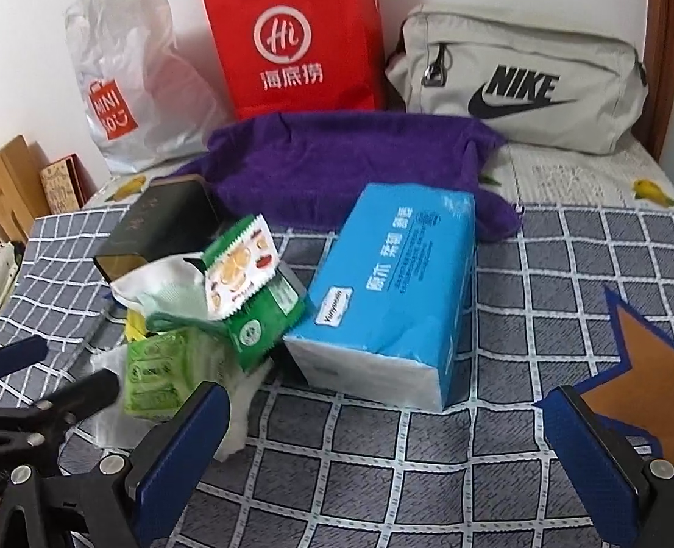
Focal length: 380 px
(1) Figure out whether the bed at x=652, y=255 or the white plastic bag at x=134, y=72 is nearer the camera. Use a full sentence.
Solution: Of the white plastic bag at x=134, y=72 and the bed at x=652, y=255, the camera is closer to the bed.
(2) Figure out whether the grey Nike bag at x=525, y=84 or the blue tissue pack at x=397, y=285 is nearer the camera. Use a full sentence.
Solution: Of the blue tissue pack at x=397, y=285 and the grey Nike bag at x=525, y=84, the camera is closer to the blue tissue pack.
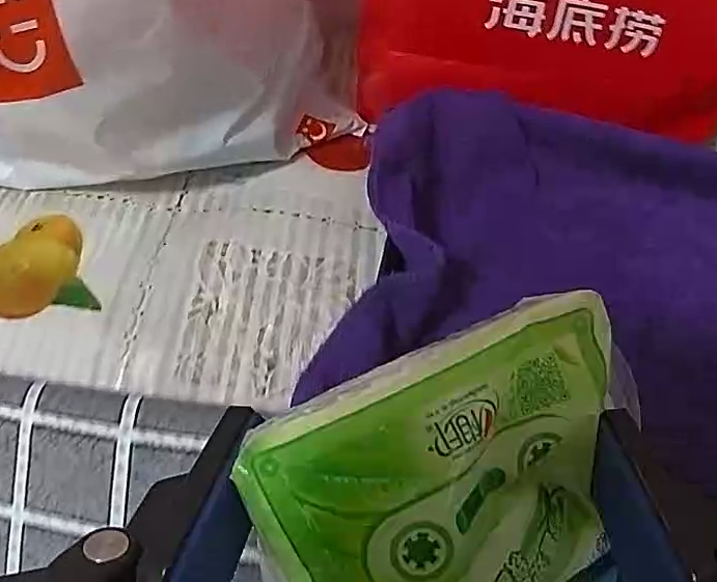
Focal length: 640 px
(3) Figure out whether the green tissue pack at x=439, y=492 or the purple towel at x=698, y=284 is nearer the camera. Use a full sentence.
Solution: Of the purple towel at x=698, y=284 and the green tissue pack at x=439, y=492, the camera is closer to the green tissue pack.
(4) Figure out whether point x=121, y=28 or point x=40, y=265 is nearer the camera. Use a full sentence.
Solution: Of point x=40, y=265 and point x=121, y=28, the camera is closer to point x=121, y=28.
